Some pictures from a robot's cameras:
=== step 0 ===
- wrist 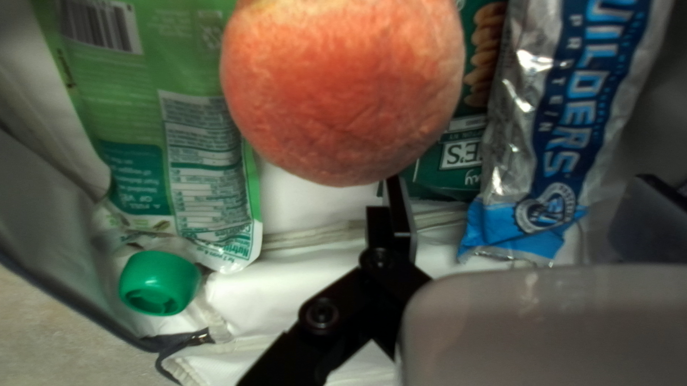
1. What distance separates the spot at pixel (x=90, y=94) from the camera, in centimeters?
approx. 13 centimeters
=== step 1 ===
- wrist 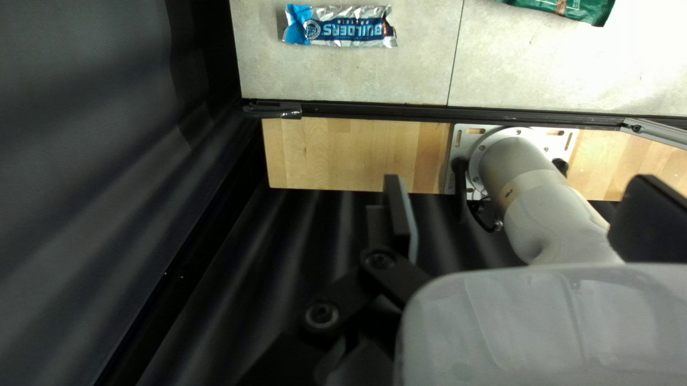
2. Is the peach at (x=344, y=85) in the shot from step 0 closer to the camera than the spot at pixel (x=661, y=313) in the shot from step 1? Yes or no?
no
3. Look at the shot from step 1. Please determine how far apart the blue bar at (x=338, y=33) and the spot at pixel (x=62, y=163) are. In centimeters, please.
approx. 37 centimeters
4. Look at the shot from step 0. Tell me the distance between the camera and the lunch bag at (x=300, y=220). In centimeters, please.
approx. 20 centimeters
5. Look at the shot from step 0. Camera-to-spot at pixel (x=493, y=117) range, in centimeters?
approx. 15 centimeters
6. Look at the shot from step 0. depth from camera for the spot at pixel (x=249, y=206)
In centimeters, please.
approx. 18 centimeters
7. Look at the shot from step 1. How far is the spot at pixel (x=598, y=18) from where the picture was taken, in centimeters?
approx. 47 centimeters
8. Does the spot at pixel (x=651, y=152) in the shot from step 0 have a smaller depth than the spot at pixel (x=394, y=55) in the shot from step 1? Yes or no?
yes
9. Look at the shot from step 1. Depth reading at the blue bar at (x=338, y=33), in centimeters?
approx. 50 centimeters
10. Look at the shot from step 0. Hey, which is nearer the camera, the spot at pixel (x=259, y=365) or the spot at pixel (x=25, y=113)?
the spot at pixel (x=259, y=365)
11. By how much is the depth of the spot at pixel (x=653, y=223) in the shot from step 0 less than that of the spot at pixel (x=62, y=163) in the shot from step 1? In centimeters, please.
32 centimeters
